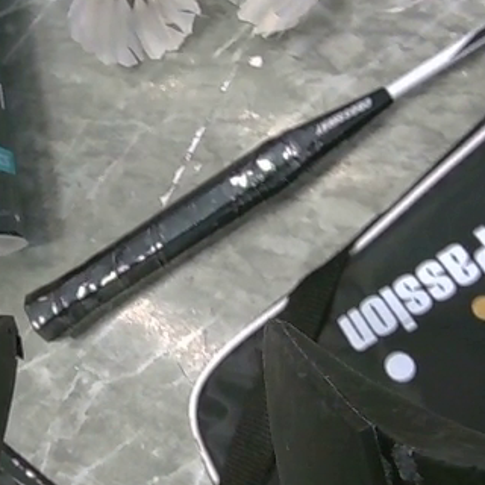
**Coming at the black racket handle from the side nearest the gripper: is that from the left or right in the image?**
Right.

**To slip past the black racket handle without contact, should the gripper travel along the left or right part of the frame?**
Right.

